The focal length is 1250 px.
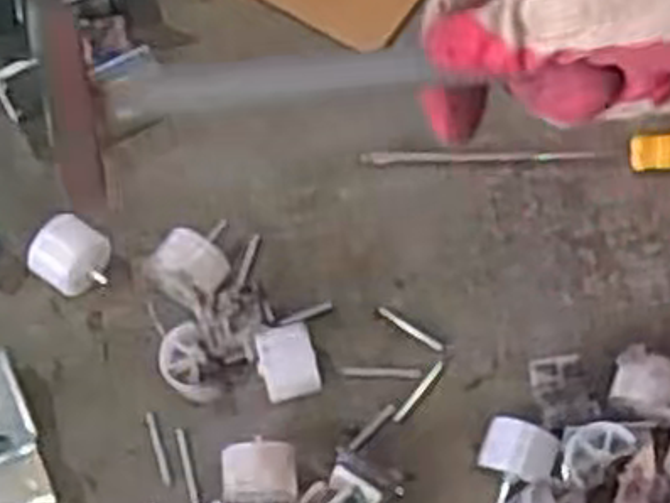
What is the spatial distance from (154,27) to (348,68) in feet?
0.989

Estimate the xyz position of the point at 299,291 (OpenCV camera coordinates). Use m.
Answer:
(-0.018, 0.020, 0.637)

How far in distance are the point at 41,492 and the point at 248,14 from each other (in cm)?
28.9

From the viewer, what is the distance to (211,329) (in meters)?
0.610

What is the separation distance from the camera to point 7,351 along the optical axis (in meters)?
0.615

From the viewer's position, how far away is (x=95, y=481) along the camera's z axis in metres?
0.602

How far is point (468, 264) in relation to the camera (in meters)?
0.641

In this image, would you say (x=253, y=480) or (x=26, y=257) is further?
(x=26, y=257)

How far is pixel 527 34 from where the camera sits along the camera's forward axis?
417mm

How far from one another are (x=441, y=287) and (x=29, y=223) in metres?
0.226

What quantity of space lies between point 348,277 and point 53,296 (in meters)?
0.150

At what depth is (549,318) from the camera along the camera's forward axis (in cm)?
62.7

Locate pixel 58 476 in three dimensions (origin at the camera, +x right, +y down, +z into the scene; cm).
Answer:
(-13.1, 10.7, 59.9)

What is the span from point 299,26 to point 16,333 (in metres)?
0.232

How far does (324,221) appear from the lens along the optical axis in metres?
0.655

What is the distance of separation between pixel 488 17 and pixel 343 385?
0.245m

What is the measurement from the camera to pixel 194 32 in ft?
2.316

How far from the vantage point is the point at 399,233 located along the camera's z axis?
2.135ft

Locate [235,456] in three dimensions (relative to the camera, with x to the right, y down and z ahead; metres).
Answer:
(-0.046, 0.094, 0.577)

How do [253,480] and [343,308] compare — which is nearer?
[253,480]
